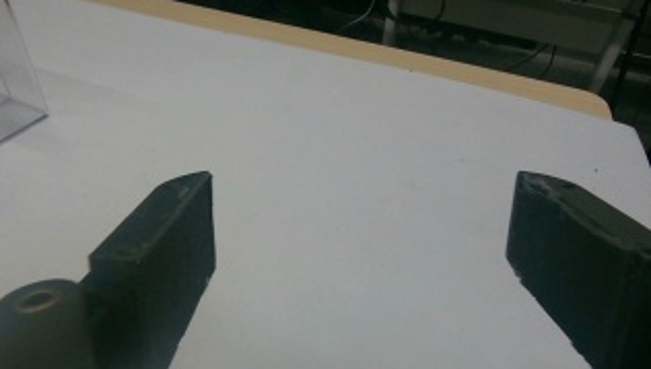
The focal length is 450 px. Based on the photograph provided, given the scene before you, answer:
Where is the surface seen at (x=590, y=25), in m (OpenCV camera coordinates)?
(0.854, -0.512, 1.430)

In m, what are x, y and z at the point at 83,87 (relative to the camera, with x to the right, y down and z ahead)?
(-0.202, -0.081, 0.369)

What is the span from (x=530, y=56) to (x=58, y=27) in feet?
6.279

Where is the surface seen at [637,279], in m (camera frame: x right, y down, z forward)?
(0.046, 0.014, 0.067)

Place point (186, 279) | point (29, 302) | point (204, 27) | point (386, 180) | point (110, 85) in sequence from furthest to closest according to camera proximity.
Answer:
point (204, 27)
point (110, 85)
point (386, 180)
point (186, 279)
point (29, 302)

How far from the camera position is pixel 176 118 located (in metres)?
0.344

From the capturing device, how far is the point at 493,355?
0.714ft

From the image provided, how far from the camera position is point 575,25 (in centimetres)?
144.6

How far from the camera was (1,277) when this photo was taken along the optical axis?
22.7cm

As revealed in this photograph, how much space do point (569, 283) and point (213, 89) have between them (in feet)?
1.129

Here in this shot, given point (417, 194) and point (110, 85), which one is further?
point (110, 85)

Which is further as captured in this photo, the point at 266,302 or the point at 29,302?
the point at 266,302

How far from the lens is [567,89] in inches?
18.68

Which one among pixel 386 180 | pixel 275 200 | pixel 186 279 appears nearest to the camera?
pixel 186 279

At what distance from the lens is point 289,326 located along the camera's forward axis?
221 mm

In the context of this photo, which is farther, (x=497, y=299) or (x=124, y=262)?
(x=497, y=299)

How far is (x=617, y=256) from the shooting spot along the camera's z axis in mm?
70

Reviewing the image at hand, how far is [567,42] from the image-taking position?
4.894 ft

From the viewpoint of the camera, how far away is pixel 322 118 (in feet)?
1.180

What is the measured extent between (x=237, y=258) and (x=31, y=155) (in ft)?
0.555

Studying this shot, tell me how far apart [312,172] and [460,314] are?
0.133 m

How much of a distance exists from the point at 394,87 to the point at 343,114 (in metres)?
0.069

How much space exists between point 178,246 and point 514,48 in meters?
2.156
